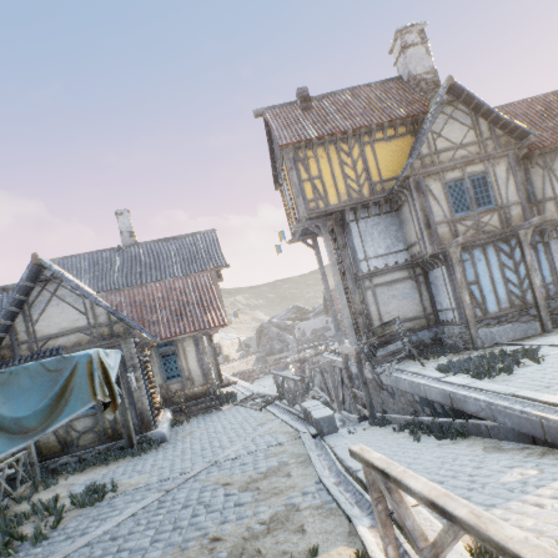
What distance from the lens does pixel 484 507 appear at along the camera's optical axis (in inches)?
187

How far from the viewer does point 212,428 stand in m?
12.1

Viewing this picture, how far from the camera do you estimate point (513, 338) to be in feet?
50.1

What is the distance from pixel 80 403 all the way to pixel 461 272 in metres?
13.3

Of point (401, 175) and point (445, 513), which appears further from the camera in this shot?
point (401, 175)

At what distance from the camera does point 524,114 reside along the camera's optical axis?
18772 millimetres

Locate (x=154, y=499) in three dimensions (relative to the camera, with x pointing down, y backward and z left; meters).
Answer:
(4.09, -6.92, 2.31)

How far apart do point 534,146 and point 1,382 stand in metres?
19.8

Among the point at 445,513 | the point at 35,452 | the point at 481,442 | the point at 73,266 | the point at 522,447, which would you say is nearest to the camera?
the point at 445,513

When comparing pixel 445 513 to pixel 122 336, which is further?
pixel 122 336

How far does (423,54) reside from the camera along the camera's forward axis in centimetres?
2002

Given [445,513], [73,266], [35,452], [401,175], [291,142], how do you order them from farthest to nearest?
[73,266]
[291,142]
[401,175]
[35,452]
[445,513]

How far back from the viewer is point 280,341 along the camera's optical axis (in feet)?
198

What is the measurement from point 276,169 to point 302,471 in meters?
17.4

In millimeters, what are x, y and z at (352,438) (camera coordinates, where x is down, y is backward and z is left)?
(5807, -13945, -2655)

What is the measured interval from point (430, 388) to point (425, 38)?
17.2 meters

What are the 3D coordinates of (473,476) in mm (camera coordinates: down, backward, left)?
(3126, -6070, -3071)

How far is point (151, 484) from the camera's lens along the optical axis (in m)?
7.92

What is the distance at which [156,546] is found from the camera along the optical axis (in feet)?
16.8

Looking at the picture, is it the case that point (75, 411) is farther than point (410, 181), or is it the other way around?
point (410, 181)

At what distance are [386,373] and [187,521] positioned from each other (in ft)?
30.4

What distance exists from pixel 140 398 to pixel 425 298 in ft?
40.9

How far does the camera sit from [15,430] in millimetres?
8161
